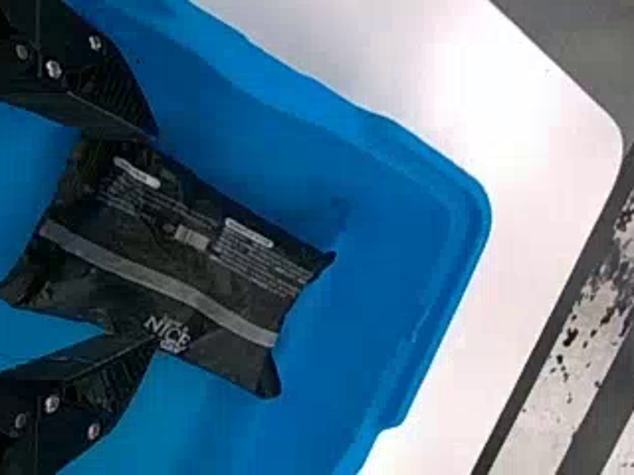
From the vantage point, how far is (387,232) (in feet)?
0.72

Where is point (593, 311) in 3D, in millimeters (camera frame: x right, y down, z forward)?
(1043, 282, 1644)

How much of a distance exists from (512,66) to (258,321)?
22.5cm

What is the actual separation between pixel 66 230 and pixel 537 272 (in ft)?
1.03

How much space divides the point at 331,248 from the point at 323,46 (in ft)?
0.36

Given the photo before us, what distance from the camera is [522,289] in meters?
0.33

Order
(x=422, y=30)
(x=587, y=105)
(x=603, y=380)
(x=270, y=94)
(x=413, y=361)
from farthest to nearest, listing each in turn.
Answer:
(x=603, y=380) > (x=587, y=105) > (x=422, y=30) > (x=413, y=361) > (x=270, y=94)

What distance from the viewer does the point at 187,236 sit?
19.0cm

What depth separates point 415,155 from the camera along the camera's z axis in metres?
0.18

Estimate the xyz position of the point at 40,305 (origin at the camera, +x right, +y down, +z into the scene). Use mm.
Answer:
(-118, 29, 178)

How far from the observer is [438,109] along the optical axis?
10.24 inches

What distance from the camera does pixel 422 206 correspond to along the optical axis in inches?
8.05

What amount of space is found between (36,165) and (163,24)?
3.98 inches

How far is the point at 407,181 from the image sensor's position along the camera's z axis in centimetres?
18.9

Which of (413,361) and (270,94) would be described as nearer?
(270,94)

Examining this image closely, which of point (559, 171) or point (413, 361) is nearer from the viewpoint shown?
point (413, 361)

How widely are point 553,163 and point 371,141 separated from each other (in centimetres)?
20.3

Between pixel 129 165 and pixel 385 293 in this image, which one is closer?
pixel 129 165

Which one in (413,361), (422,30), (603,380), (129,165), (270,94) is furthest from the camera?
(603,380)

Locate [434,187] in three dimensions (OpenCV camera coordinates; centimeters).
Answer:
(5.1, -2.2, 18.9)

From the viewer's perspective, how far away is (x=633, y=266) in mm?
1680

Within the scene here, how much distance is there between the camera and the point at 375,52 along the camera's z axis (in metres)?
0.24

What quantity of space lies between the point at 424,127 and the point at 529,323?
0.610 feet
